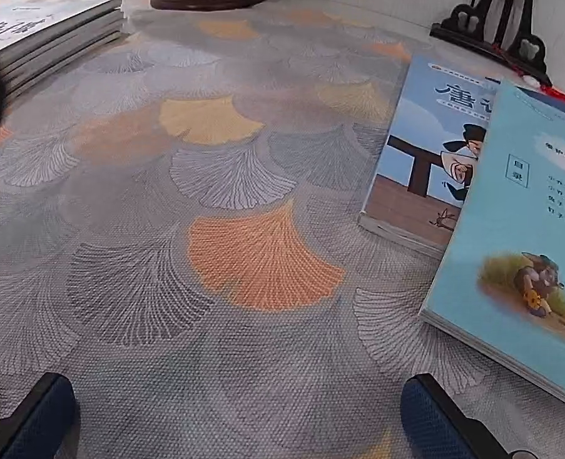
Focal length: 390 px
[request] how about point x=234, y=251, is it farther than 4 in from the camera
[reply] Yes
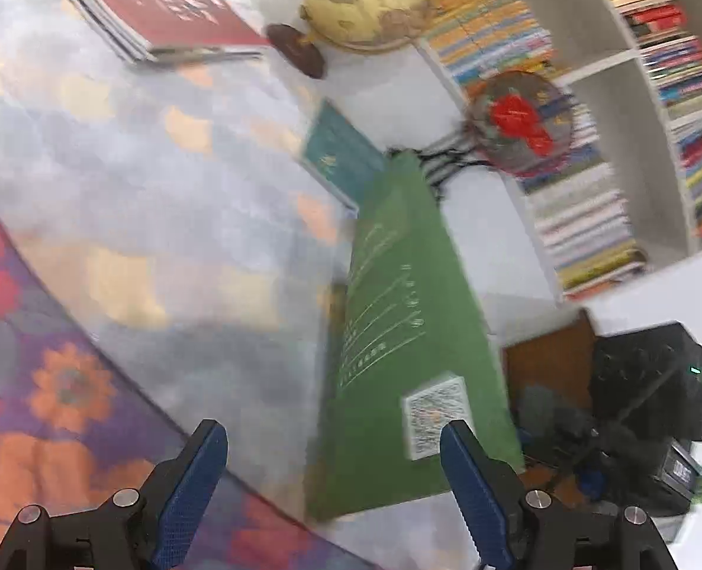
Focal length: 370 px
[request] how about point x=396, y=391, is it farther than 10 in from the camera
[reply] No
